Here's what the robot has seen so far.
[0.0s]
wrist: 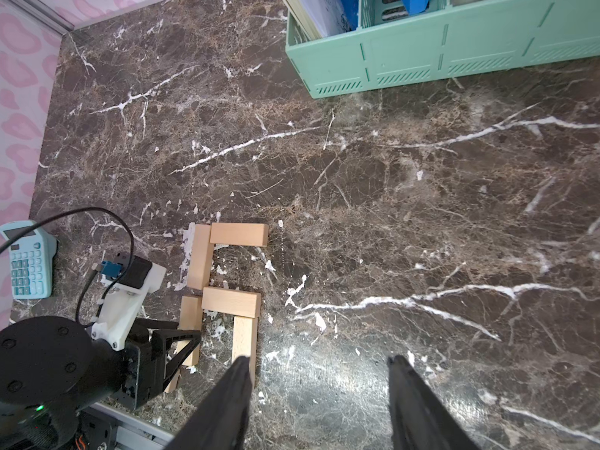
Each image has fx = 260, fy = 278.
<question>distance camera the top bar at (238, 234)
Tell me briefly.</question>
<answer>The top bar at (238, 234) sits 14.8 in from the camera.</answer>
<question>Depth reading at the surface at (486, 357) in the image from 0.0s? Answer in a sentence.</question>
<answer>The surface at (486, 357) in the image from 0.0s sits 9.9 in from the camera.</answer>
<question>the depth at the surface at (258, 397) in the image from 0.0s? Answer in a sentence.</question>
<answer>The depth of the surface at (258, 397) in the image from 0.0s is 13.6 in.</answer>
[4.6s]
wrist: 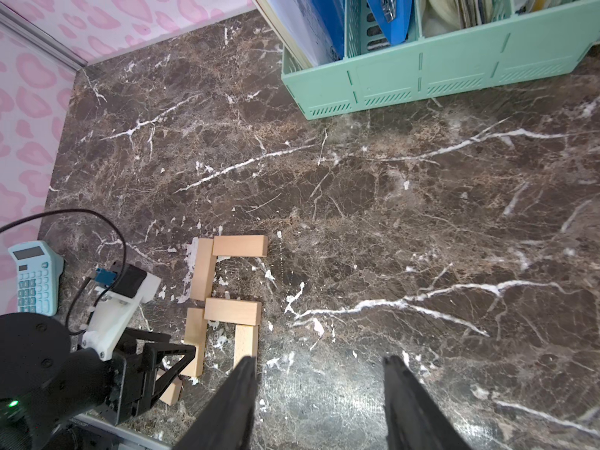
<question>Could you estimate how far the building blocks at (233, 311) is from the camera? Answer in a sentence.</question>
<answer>The scene depth at the building blocks at (233, 311) is 14.9 in.</answer>
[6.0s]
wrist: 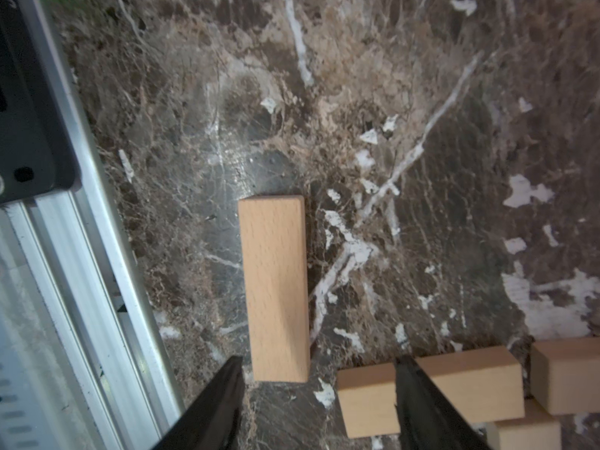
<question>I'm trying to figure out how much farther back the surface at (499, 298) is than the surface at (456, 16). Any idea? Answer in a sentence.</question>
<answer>The surface at (499, 298) is more remote from the camera than the surface at (456, 16) by 0.8 in.</answer>
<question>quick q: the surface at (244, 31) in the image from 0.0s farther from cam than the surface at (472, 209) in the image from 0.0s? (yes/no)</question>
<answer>yes</answer>
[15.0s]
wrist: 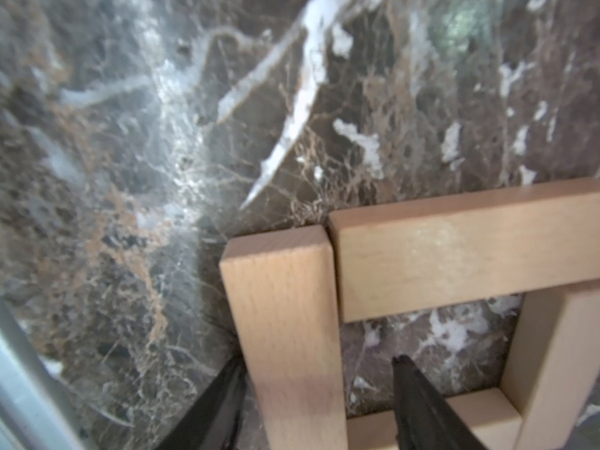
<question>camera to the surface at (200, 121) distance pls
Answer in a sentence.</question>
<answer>The z-distance from the camera to the surface at (200, 121) is 2.7 in.</answer>
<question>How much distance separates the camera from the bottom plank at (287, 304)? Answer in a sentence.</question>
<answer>The distance between the camera and the bottom plank at (287, 304) comes out to 2.8 in.</answer>
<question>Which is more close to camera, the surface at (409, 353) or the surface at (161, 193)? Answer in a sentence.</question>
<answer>Of the surface at (409, 353) and the surface at (161, 193), the shallower in depth is the surface at (161, 193).</answer>
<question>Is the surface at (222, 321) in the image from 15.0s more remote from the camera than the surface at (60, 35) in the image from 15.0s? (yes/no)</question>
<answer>yes</answer>
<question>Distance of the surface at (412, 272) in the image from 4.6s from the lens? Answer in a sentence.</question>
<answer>Seen from the camera, the surface at (412, 272) in the image from 4.6s lies at a depth of 12.0 in.</answer>
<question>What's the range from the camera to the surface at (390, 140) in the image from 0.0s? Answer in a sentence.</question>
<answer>The estimated depth of the surface at (390, 140) in the image from 0.0s from the camera is 12.5 in.</answer>
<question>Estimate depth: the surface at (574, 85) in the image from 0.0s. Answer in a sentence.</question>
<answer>From where the picture was taken, the surface at (574, 85) in the image from 0.0s is about 9.8 in away.</answer>
